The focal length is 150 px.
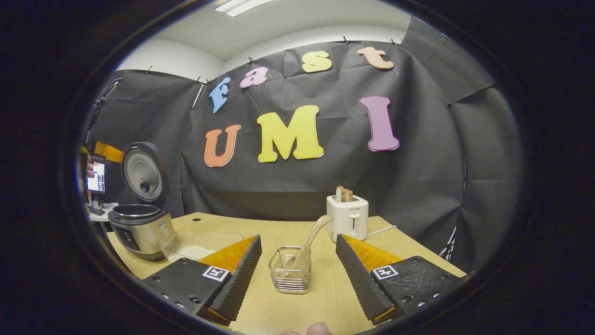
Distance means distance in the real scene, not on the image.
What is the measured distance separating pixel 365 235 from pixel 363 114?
0.601 m

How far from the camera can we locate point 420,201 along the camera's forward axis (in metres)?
0.549

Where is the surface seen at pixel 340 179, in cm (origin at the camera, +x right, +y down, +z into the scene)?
(20.7, -1.1, 68.5)

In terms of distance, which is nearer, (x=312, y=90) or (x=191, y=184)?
(x=312, y=90)

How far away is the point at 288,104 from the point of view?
754 mm

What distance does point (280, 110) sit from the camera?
770 millimetres

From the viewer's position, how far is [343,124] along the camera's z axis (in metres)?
0.658

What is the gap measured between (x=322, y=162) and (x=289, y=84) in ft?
1.918

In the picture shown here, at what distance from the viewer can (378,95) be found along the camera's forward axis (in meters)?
0.575

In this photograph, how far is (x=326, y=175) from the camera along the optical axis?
699 mm

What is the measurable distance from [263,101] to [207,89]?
81.1cm

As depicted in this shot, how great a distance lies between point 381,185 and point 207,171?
3.552ft

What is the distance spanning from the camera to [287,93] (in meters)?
0.758

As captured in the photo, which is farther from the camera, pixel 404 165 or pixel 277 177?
pixel 277 177

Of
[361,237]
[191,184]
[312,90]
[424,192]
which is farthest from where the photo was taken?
[191,184]

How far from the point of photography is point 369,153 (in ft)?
2.069

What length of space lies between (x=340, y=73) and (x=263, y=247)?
103.8 cm

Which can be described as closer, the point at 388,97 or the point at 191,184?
the point at 388,97

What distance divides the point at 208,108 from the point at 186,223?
102.8cm

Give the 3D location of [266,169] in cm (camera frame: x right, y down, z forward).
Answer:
(-15.7, -7.5, 79.7)

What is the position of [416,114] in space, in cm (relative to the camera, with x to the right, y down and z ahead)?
(59.6, -37.4, 50.8)

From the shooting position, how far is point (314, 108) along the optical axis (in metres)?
0.704

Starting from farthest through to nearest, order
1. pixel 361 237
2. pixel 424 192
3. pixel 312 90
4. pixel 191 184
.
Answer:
pixel 191 184 → pixel 312 90 → pixel 424 192 → pixel 361 237
